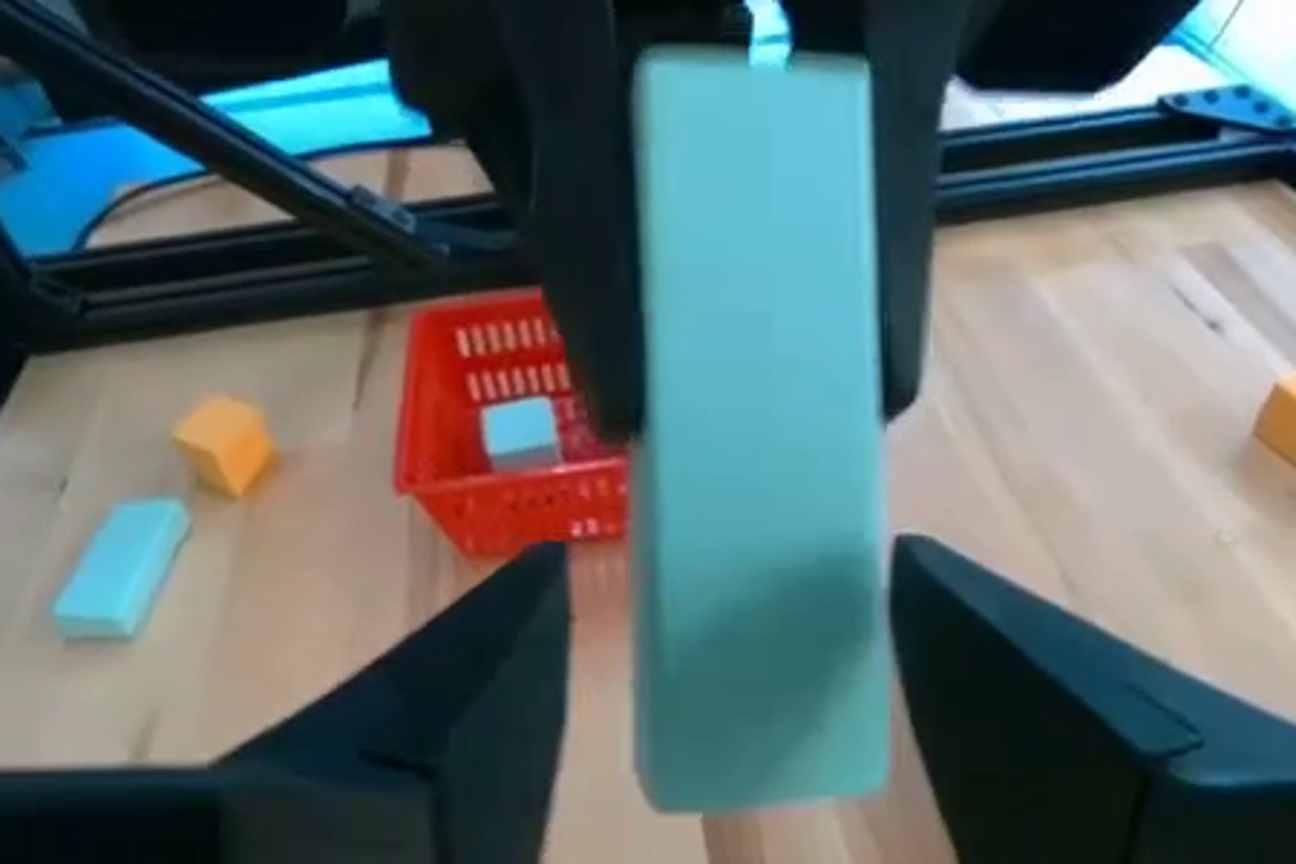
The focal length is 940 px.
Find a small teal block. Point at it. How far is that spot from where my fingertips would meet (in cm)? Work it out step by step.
Where the fingertips would meet: pixel (742, 576), depth ≈ 10.9 cm
Small teal block: pixel (105, 600), depth ≈ 36.5 cm
Forward = object depth − fingertip depth = 36.5 − 10.9 = 25.6 cm
Right of the fingertips ≈ -22.6 cm
Down from the fingertips ≈ 5.4 cm
Distance = √(forward² + right² + down²) = √(25.6² + (-22.6)² + 5.4²) = 34.6 cm
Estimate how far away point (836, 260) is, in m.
0.11
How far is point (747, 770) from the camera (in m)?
0.11
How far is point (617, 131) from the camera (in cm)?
11.5
